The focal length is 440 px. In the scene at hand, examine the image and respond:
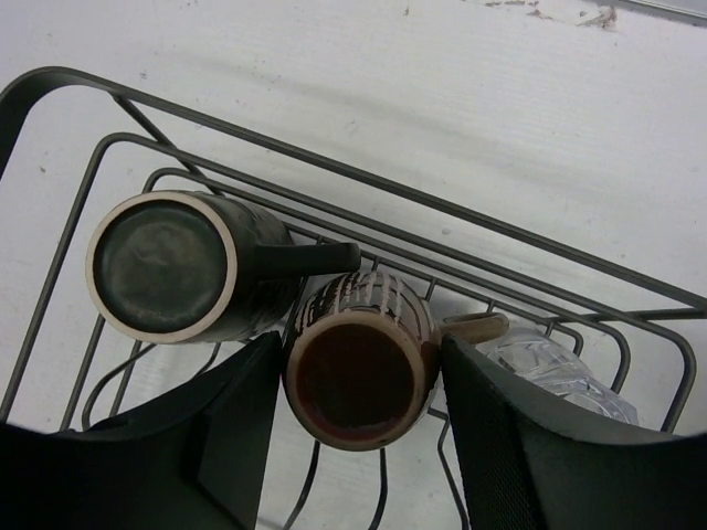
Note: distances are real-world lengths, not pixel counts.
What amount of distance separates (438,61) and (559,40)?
65mm

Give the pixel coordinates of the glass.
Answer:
(552,371)

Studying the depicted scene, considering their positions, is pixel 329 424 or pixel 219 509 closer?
pixel 219 509

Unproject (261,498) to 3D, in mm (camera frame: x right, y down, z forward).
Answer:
(-55, 123, 234)

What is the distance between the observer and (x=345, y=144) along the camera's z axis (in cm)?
23.7

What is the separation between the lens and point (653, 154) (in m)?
0.23

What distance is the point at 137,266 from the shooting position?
5.49 inches

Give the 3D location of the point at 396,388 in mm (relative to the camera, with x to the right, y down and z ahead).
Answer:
(10, 35, 131)

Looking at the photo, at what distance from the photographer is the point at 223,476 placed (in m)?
0.08

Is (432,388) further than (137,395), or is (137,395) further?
(137,395)

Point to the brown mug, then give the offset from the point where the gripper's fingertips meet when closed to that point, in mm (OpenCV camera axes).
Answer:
[360,371], offset (1, 12, -17)

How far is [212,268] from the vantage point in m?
0.14

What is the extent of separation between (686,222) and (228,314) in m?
0.23

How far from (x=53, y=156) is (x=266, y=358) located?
0.725ft

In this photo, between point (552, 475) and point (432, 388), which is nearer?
point (552, 475)

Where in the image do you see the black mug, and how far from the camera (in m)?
(167, 264), 0.140 m

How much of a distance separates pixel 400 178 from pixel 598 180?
0.10 m

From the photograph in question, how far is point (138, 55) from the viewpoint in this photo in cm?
24.4

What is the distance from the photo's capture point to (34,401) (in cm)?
25.2

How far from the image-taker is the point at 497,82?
0.23 metres
